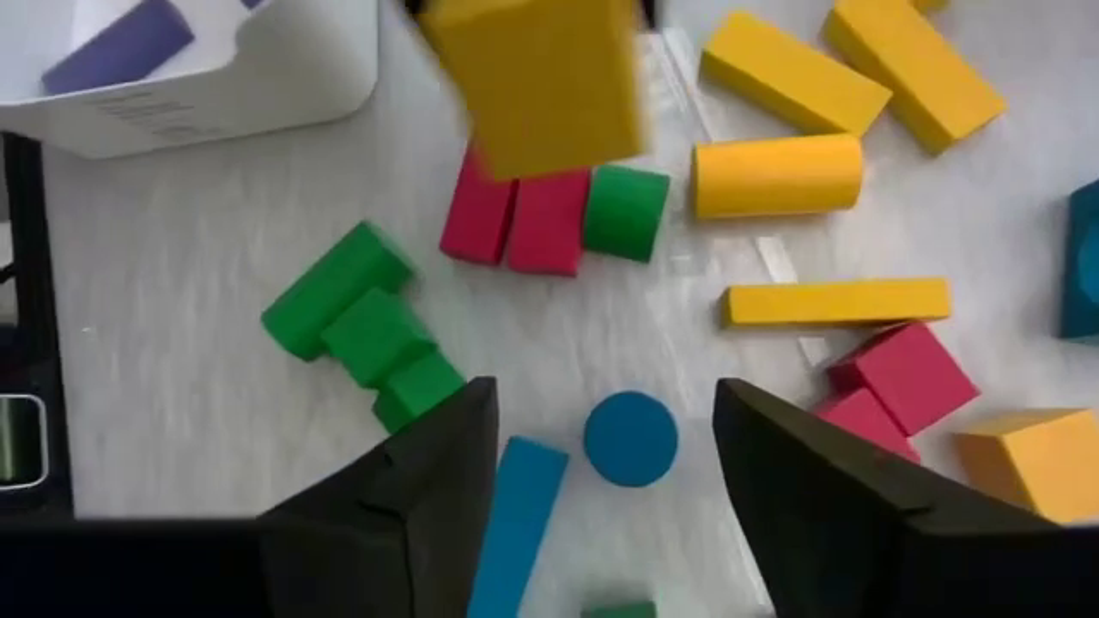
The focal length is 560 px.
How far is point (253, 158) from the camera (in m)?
0.283
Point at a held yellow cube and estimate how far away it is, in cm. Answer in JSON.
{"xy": [534, 78], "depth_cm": 8.9}
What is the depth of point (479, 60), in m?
0.087
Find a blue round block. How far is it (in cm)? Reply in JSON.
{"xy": [631, 436], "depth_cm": 17.2}
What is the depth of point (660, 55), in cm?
25.9
